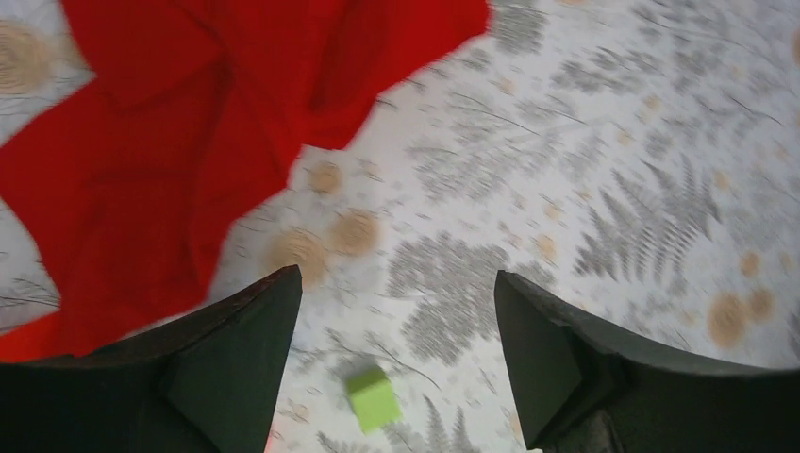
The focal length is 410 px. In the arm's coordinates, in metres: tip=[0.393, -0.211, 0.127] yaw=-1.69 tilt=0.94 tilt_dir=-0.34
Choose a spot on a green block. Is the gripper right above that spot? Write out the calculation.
Green block: pixel (373, 398)
Where the gripper would land: (346, 265)
Offset right in the picture: about 0.012 m
Offset up in the picture: about -0.077 m
Picture right, in the arm's axes = (cos(yaw), sin(yaw)) = (cos(-1.69), sin(-1.69)) = (-0.119, -0.993)
Picture up, in the arm's axes = (-sin(yaw), cos(yaw)) = (0.993, -0.119)
Move = offset right * picture right + offset up * picture up = 0.012 * (-0.119, -0.993) + (-0.077) * (0.993, -0.119) = (-0.078, -0.003) m
New position = tip + move = (0.393, -0.211) + (-0.078, -0.003) = (0.315, -0.214) m
Length of the move = sqrt((-0.078)^2 + (-0.003)^2) = 0.078 m
Lined up (within 0.02 m)? 0.078 >= 0.02, so no
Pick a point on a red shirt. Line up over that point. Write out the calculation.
Red shirt: pixel (141, 170)
Where the gripper would land: (346, 265)
Offset right in the picture: about -0.112 m
Offset up in the picture: about 0.052 m
Picture right, in the arm's axes = (cos(yaw), sin(yaw)) = (cos(-1.69), sin(-1.69)) = (-0.119, -0.993)
Picture up, in the arm's axes = (-sin(yaw), cos(yaw)) = (0.993, -0.119)
Move = offset right * picture right + offset up * picture up = -0.112 * (-0.119, -0.993) + 0.052 * (0.993, -0.119) = (0.065, 0.105) m
New position = tip + move = (0.393, -0.211) + (0.065, 0.105) = (0.458, -0.106) m
Length of the move = sqrt(0.065^2 + 0.105^2) = 0.123 m
Lined up before moving (within 0.02 m)? 0.123 >= 0.02, so no
